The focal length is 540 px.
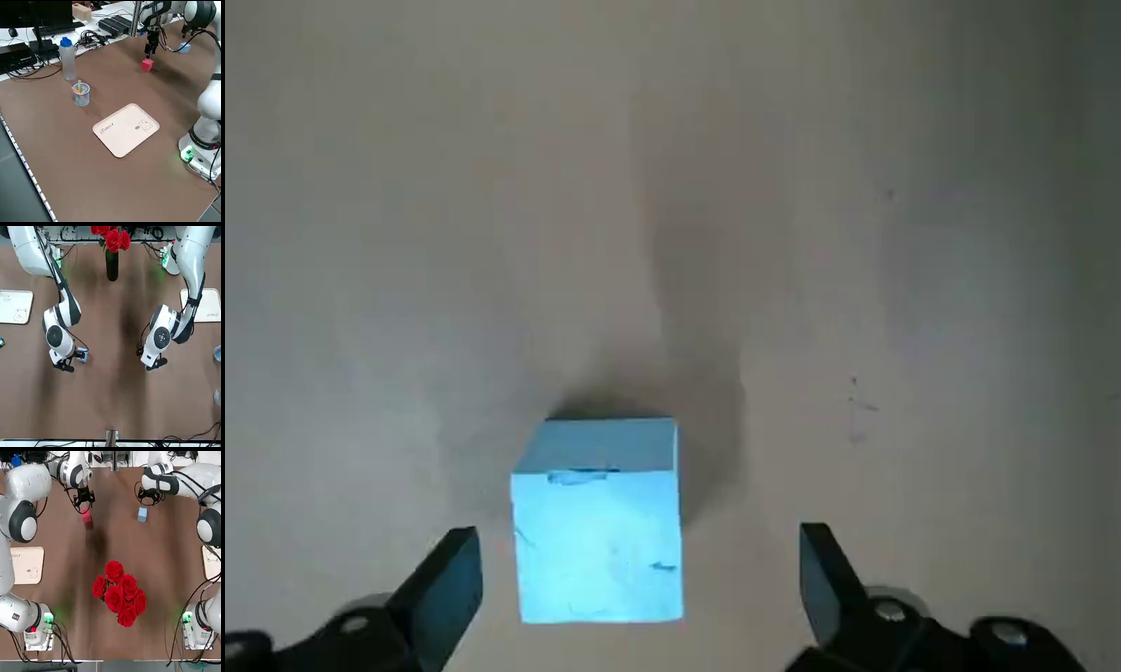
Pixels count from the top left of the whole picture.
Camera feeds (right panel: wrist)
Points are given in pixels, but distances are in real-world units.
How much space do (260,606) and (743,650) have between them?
229 mm

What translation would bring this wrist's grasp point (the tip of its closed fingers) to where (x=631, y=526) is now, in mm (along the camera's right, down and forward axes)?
(-5, 6, 19)

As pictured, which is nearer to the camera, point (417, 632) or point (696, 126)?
point (417, 632)

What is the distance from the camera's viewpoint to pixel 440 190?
222 mm

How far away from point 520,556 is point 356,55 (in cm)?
20.2

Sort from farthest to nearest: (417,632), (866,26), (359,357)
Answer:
(359,357) > (866,26) > (417,632)

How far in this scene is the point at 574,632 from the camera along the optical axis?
259mm

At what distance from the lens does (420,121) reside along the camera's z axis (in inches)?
8.55

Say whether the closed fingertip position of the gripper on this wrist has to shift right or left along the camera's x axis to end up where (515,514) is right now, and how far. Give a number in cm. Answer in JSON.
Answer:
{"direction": "left", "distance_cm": 4.3}

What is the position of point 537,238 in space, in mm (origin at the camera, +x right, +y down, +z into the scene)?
(-57, -42, 226)

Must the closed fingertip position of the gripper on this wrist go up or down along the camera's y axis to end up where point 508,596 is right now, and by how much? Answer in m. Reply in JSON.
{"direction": "down", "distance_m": 0.067}

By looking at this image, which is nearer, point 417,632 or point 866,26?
point 417,632

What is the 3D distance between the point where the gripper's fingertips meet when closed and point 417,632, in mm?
66

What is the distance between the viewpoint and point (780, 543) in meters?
0.25

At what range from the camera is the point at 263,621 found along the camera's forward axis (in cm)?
25.4

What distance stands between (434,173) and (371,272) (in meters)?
0.05

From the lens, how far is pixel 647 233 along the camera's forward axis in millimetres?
226

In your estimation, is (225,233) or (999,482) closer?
(225,233)

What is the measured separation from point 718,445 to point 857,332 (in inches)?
3.10

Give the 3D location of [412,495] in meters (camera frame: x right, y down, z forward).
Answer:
(-0.120, 0.072, 0.245)

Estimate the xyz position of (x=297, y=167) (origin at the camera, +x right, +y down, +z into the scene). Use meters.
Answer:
(-0.154, -0.070, 0.220)

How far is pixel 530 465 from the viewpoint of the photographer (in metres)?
0.18

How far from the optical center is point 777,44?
8.41 inches

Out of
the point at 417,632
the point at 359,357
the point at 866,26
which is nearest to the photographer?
the point at 417,632

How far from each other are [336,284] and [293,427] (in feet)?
0.22

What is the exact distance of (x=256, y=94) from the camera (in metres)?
0.21

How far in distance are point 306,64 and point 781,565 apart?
294 mm
